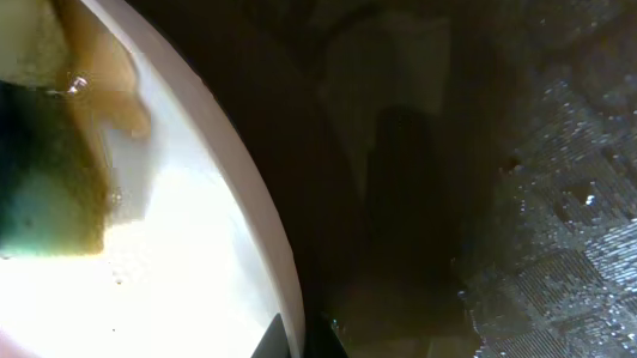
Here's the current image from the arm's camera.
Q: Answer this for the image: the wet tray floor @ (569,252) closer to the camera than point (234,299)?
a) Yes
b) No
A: a) Yes
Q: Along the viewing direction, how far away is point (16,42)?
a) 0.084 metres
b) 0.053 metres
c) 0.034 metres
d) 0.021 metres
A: a) 0.084 metres
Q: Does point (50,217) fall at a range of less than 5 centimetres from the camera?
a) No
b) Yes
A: a) No
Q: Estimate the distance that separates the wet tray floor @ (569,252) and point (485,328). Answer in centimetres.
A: 2.4 centimetres
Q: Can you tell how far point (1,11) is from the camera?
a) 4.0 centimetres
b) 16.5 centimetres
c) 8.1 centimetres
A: c) 8.1 centimetres
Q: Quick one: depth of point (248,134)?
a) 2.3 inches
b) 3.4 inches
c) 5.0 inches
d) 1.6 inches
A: b) 3.4 inches
